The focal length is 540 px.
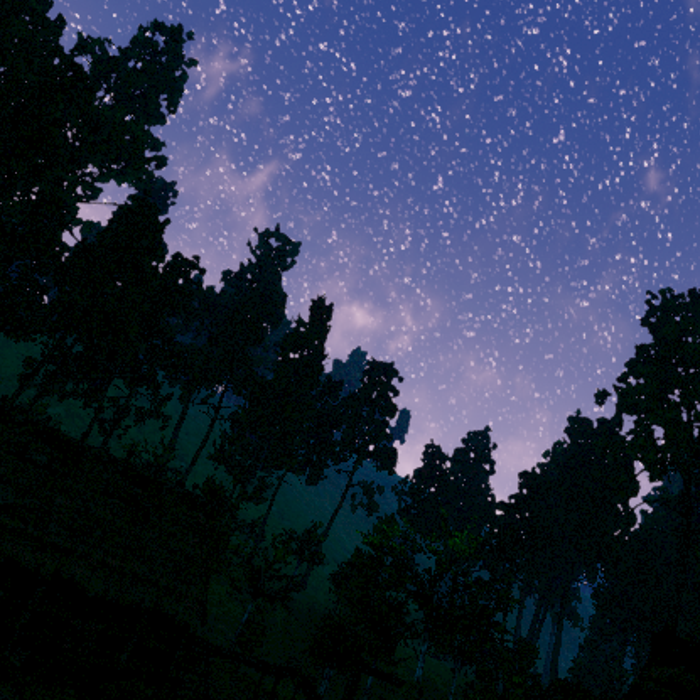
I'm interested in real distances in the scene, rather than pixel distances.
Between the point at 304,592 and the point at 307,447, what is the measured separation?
648 inches

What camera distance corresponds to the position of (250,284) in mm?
76998

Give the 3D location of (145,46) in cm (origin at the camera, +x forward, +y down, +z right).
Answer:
(7116, -4228, -2849)

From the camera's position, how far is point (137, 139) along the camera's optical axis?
5725cm

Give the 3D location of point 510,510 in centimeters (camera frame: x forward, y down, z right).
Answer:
(6967, 1966, 1992)

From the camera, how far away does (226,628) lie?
4735cm

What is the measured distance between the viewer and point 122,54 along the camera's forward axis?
6650 cm

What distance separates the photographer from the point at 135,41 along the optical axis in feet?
230

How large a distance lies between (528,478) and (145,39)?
3158 inches

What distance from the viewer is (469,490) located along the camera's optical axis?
8012 centimetres

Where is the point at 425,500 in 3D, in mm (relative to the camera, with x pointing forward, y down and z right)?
(77442, 20500, 10502)

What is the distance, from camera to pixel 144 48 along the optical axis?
70827mm

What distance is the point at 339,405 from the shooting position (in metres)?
72.7

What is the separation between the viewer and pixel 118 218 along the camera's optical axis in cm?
5058
